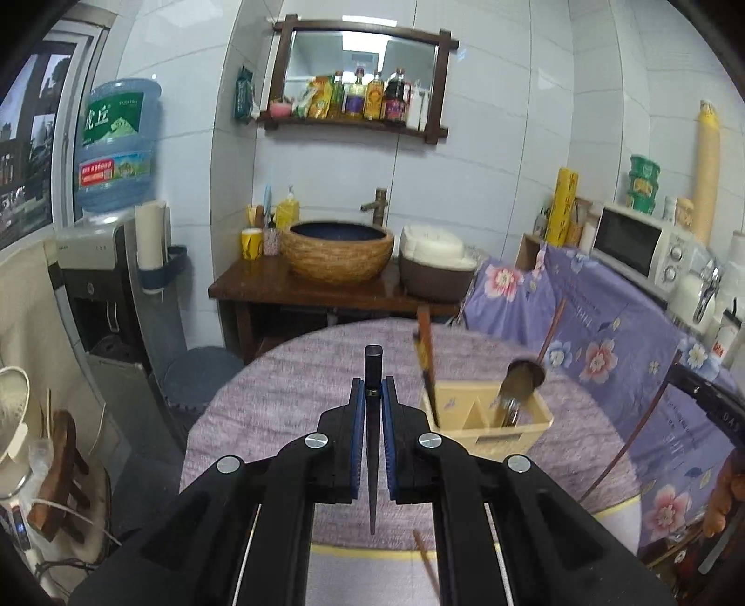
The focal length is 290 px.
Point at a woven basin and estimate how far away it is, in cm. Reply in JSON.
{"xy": [337, 249], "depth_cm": 78.7}
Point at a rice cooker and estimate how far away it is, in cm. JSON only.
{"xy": [435, 265], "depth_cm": 76.9}
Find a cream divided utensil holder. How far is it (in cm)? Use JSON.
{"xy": [484, 419], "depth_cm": 29.7}
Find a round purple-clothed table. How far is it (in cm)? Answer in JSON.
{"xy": [279, 400], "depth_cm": 43.5}
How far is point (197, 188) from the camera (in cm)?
68.2
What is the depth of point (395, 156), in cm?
105.3
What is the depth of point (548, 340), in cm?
29.3
